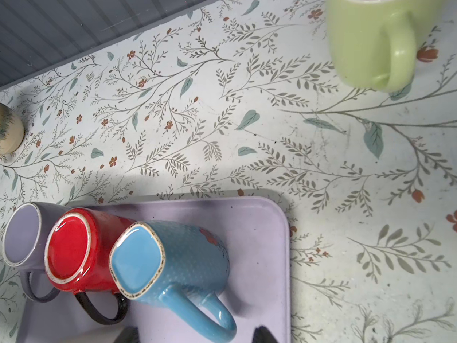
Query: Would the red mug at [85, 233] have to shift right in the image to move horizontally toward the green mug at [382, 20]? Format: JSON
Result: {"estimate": "yes"}
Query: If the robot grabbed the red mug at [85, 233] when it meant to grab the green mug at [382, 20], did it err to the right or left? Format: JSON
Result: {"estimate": "left"}
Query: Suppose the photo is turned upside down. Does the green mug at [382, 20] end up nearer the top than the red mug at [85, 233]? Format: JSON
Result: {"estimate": "no"}
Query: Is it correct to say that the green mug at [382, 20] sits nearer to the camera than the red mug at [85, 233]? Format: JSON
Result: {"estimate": "yes"}
